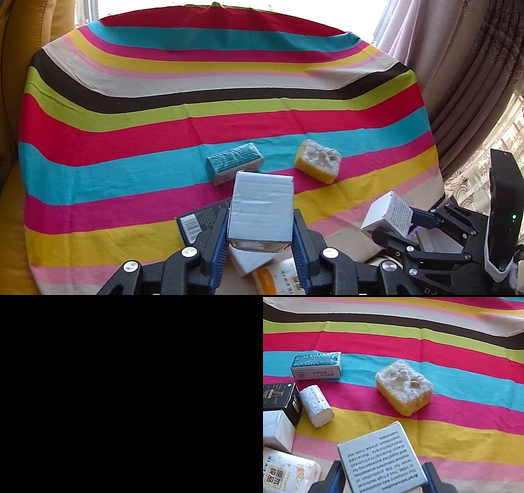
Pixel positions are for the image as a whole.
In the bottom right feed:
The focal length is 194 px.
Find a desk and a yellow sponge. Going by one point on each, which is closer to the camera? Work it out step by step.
Desk: pixel (444, 323), depth ≈ 37.1 cm
Yellow sponge: pixel (404, 385), depth ≈ 21.8 cm
Compare the depths: 21.8 < 37.1
Closer: yellow sponge
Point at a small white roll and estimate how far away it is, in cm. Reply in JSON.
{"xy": [317, 406], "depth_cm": 20.5}
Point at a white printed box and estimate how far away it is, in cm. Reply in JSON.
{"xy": [380, 464], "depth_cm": 10.3}
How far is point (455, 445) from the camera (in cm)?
20.8
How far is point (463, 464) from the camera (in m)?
0.195
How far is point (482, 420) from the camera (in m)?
0.228
